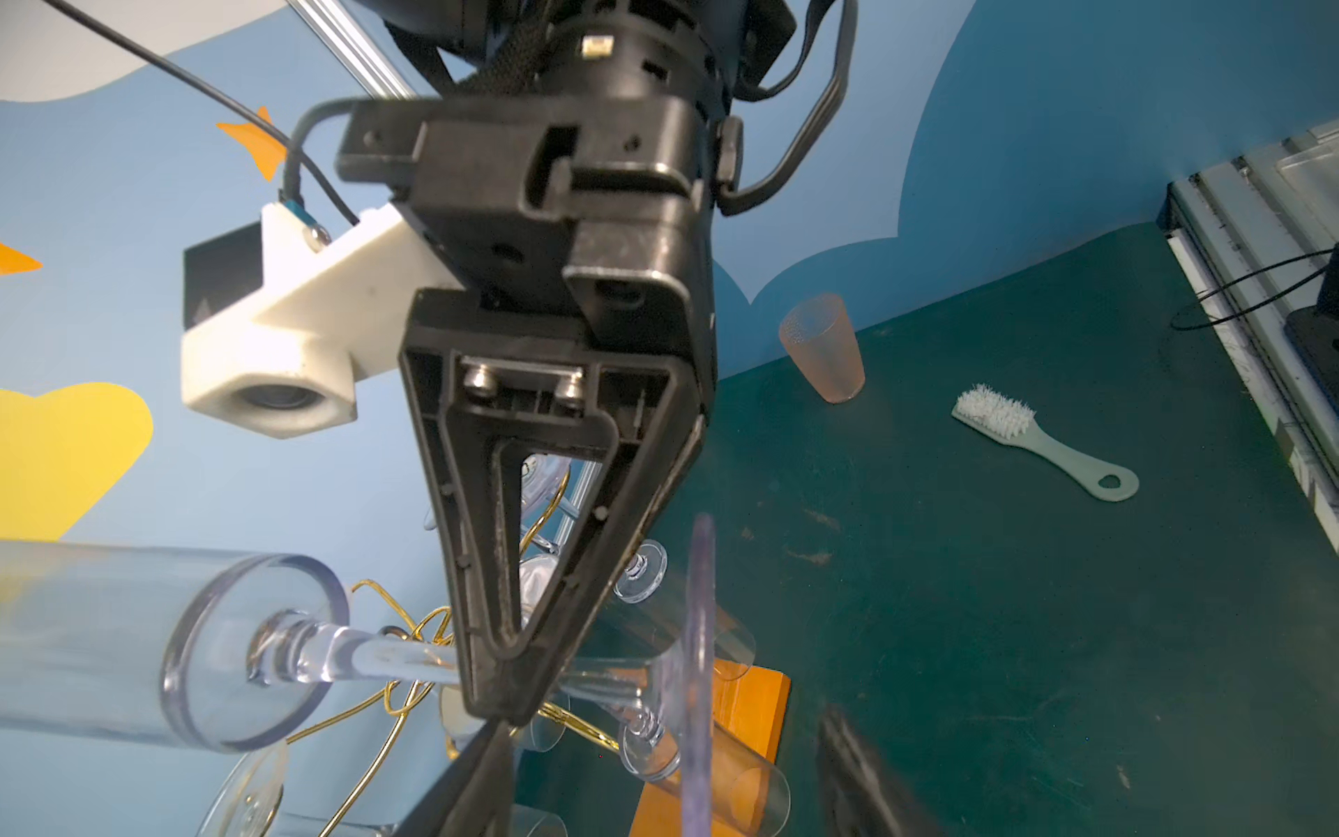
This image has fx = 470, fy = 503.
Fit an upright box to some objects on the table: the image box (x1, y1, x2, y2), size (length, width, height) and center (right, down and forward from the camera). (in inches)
white scrub brush: [951, 384, 1139, 502]; [5.9, 1.5, 0.7]; [13.1, 0.7, 17.0] in

